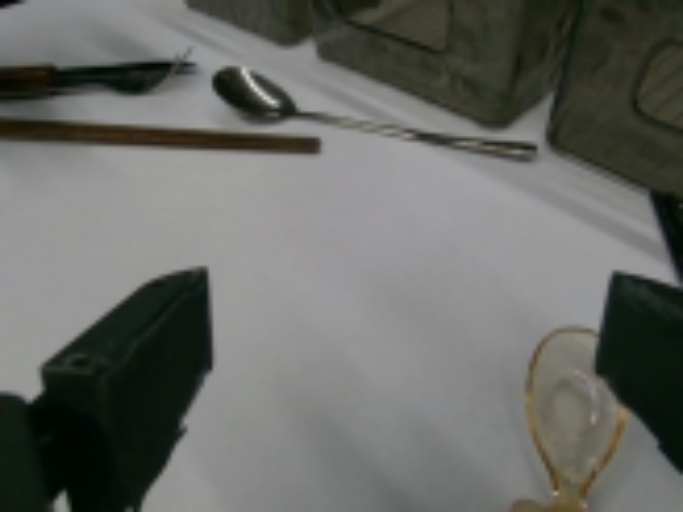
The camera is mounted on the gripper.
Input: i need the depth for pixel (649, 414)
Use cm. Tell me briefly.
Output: Maybe 7.7 cm.
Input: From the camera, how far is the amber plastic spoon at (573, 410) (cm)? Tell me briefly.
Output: The amber plastic spoon at (573, 410) sits about 13.9 cm away.
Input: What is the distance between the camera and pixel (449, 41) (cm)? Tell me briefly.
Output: About 22.4 cm.
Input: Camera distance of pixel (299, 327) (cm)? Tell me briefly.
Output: 17.3 cm from the camera.
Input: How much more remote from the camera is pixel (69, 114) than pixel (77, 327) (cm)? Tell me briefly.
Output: That's about 12.0 cm.
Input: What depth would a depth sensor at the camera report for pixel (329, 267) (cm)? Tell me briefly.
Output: Depth: 19.0 cm.
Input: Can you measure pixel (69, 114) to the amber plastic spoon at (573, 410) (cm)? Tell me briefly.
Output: I get 33.2 cm.
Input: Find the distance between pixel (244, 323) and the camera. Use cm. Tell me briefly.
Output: I'd estimate 17.8 cm.
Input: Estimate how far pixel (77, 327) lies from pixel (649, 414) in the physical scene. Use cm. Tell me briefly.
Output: About 19.2 cm, straight-line.
